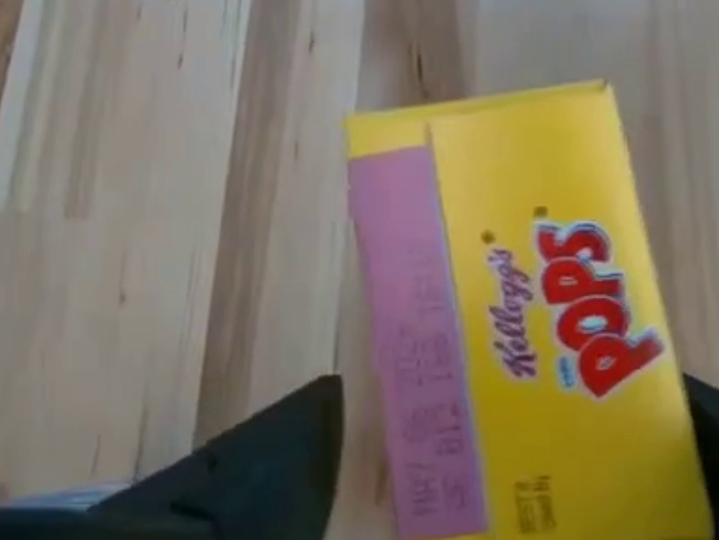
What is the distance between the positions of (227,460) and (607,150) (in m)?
0.071

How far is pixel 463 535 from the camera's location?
80mm

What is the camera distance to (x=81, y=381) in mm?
216

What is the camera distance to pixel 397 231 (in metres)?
0.095

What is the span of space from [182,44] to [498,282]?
19.6 centimetres

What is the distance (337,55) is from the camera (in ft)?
0.767

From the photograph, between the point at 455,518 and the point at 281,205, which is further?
the point at 281,205

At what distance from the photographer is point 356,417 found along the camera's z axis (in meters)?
0.202

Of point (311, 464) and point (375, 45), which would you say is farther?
point (375, 45)

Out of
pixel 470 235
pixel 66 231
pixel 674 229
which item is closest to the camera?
pixel 470 235

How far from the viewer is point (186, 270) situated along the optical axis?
22.1 centimetres

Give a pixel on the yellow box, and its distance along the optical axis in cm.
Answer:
[527,390], 8.3 cm

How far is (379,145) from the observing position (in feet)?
0.327

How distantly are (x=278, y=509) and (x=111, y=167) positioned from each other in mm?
190

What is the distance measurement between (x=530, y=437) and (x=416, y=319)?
0.077ft

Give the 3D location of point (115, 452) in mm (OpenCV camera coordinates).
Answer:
(-79, 60, 209)

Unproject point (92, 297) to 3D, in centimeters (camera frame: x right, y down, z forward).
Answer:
(-9.1, 1.0, 22.3)

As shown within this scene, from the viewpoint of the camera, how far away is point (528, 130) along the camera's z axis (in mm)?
97
